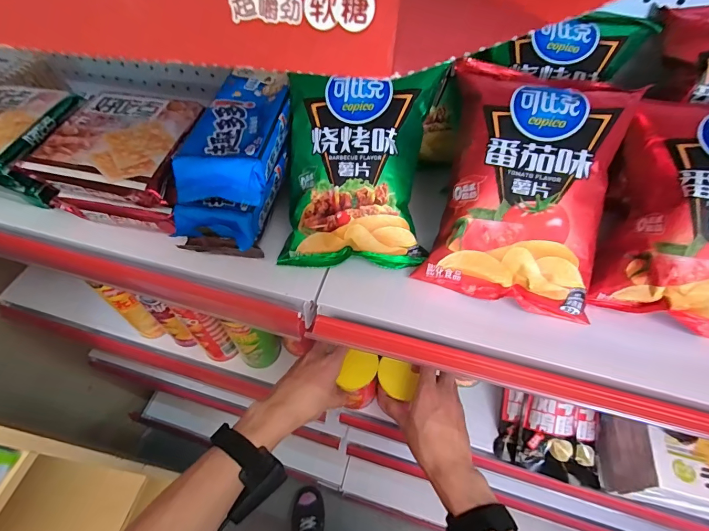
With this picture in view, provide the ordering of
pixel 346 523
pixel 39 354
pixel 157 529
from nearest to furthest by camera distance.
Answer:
pixel 157 529, pixel 39 354, pixel 346 523

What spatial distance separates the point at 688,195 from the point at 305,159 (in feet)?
0.93

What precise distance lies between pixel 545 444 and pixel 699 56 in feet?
1.52

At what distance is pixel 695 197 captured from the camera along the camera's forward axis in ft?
0.88

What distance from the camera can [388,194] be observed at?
303 mm

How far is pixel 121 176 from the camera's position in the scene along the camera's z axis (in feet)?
1.03

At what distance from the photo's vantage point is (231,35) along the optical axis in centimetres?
9.1

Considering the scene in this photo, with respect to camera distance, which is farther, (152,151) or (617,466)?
(617,466)

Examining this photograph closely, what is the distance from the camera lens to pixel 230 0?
0.288 feet

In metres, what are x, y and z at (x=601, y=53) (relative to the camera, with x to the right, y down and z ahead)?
(0.206, -0.178, 0.315)

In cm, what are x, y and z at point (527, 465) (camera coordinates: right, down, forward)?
(23.4, 27.2, 52.7)

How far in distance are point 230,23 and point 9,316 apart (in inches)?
36.00

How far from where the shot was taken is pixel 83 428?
3.623 ft

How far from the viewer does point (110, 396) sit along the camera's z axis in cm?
114.8

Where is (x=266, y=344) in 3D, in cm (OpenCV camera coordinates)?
(-13.7, 12.2, 58.0)

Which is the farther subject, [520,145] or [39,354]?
[39,354]

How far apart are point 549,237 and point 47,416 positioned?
4.357ft

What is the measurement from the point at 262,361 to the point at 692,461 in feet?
1.82

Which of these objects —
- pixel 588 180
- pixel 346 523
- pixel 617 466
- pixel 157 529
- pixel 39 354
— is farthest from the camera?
pixel 346 523

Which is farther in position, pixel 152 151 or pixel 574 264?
pixel 152 151

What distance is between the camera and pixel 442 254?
1.009 feet

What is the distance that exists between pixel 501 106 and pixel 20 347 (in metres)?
1.22

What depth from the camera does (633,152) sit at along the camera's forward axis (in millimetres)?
309
